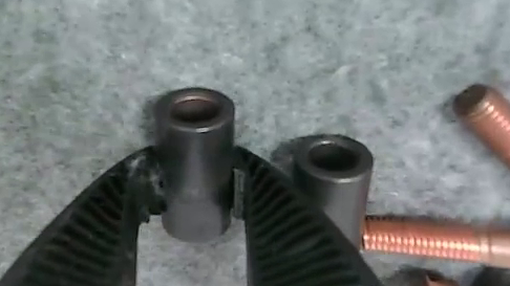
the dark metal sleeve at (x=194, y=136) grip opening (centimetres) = 1.6
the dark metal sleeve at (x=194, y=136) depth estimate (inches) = 3.8
